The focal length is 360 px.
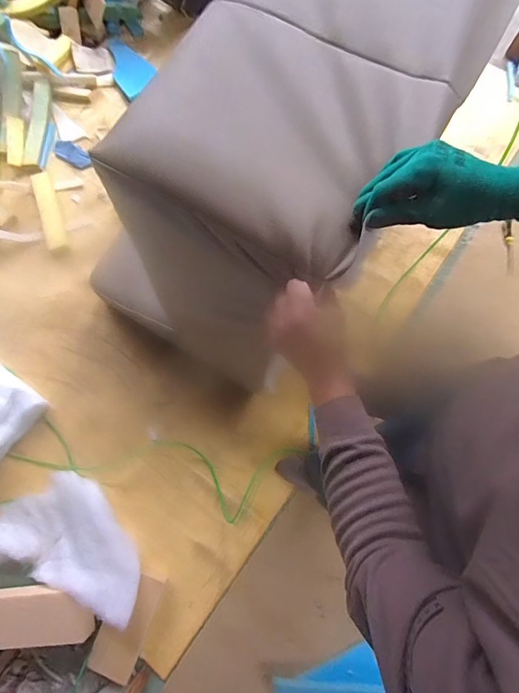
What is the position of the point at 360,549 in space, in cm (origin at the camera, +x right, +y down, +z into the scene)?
(10.1, 20.9, 36.1)

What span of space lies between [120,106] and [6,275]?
99.1 cm

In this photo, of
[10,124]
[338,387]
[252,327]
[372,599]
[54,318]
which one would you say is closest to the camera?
[372,599]

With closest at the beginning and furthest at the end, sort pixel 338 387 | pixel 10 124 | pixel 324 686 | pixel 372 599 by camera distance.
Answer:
1. pixel 372 599
2. pixel 338 387
3. pixel 324 686
4. pixel 10 124

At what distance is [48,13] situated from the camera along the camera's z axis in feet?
5.688

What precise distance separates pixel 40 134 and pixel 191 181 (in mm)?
1612

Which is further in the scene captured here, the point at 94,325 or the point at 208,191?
the point at 94,325

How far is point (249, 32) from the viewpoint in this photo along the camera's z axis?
1.706 feet

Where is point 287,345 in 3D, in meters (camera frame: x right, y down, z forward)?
(0.035, 0.002, 0.486)

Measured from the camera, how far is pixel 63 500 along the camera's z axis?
48.72 inches

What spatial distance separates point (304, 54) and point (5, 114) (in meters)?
1.772

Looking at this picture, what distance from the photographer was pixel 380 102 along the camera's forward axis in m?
0.510

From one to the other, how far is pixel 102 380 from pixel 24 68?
1.488 meters

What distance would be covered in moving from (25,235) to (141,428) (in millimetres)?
963

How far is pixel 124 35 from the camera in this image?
1909 mm

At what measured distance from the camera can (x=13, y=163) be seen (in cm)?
158.8

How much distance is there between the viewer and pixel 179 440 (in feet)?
4.436

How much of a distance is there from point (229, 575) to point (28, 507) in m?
0.768

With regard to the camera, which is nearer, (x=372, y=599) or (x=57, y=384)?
(x=372, y=599)

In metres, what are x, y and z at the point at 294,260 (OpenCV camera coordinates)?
(0.042, -0.108, 0.481)

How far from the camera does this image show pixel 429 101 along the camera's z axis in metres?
0.507

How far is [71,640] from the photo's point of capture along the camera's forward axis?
1.049 metres
